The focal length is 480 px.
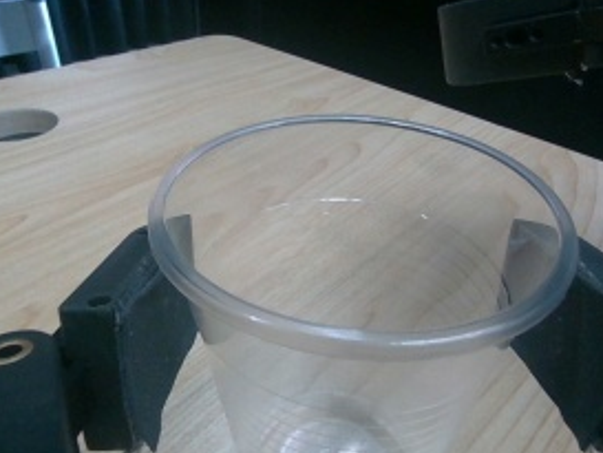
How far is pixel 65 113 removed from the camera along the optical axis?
12.76 inches

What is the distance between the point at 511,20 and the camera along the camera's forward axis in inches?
5.14

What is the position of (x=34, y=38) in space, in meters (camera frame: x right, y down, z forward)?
(-0.816, -0.574, 1.475)

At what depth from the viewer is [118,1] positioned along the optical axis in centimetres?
205.3

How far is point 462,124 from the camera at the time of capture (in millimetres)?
351

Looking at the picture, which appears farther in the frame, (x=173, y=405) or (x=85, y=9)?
(x=85, y=9)

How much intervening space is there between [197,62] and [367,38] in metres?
0.983

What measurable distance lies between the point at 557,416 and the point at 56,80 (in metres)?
0.389

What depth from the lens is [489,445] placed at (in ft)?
0.484

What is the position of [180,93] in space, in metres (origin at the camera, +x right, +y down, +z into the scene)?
(-0.092, -0.100, 0.365)

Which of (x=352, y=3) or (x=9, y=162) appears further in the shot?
(x=352, y=3)

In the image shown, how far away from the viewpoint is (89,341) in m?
0.070

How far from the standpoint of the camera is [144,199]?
0.811ft

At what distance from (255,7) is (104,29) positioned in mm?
1083

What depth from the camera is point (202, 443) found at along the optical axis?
0.470 feet

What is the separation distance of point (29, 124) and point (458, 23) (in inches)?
11.69

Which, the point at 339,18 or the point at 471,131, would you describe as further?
the point at 339,18
